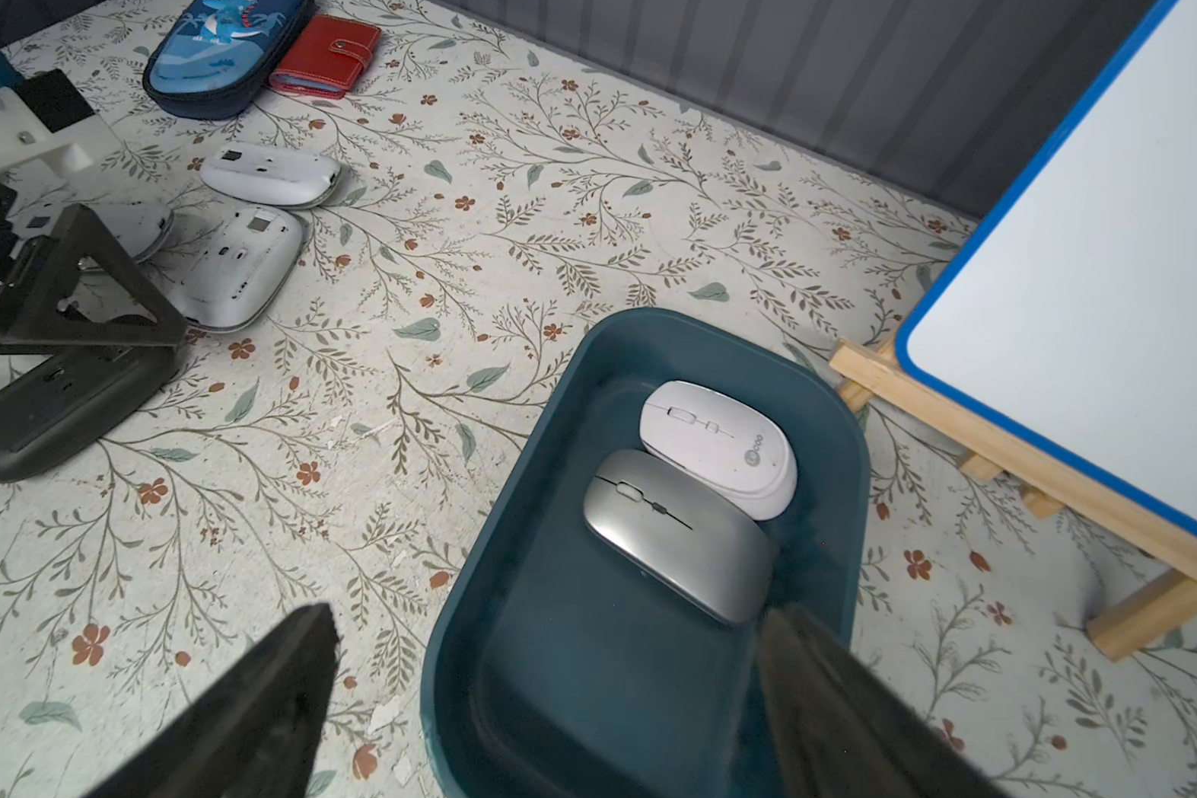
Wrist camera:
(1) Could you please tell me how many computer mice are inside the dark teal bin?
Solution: There are two computer mice in the bin.
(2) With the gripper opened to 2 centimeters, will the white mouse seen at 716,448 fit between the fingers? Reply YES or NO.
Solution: NO
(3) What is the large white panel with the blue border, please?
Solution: A whiteboard
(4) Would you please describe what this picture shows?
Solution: A floral-patterned surface holds a dark teal bin with computer mice in it, with more mice, a blue case, a small red item and part of a robotic gripper to the left, and a blue-edged white board on a wooden stand to the right.
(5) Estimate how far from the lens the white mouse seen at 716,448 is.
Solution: 30.0 centimeters
